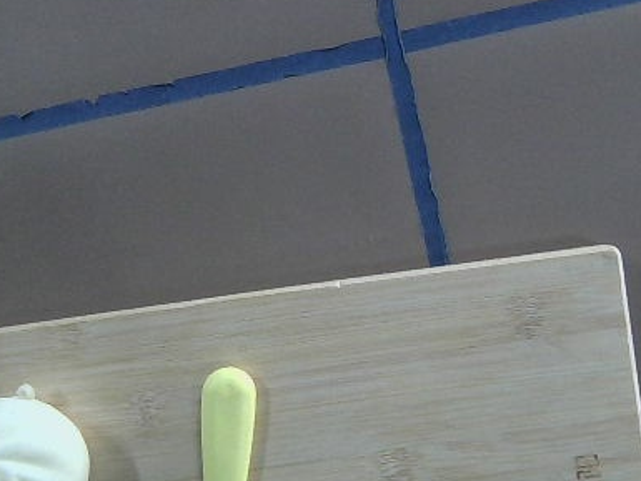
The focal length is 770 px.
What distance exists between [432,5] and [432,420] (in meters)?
0.18

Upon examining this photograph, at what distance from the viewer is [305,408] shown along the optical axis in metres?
0.33

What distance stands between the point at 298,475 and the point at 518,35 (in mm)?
214

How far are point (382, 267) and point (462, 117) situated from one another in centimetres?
7.5

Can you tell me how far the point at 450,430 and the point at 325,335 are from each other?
0.07m

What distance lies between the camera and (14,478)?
0.30 metres

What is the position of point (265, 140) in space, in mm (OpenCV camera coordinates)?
(-24, -44, 347)

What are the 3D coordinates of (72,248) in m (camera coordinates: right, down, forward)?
(-0.110, 0.004, 0.349)

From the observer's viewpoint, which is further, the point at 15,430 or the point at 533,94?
the point at 533,94

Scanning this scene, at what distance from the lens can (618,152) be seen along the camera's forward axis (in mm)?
339

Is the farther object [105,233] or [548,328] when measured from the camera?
[105,233]

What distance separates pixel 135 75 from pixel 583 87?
0.20 m

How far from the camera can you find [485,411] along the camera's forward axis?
12.73 inches

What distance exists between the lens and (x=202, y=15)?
0.35 m

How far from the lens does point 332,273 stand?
343mm

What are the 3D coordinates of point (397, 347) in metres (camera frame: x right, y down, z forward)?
(0.033, 0.045, 0.326)

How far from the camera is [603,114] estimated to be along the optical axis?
1.116 feet

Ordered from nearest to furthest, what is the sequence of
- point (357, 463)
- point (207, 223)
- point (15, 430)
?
point (15, 430)
point (357, 463)
point (207, 223)

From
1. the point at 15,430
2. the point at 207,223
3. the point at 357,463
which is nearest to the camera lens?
the point at 15,430

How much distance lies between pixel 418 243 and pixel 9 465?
0.617 ft

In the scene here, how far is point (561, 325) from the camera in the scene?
12.72 inches

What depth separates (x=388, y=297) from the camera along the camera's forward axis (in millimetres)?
328

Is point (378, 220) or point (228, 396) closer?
point (228, 396)
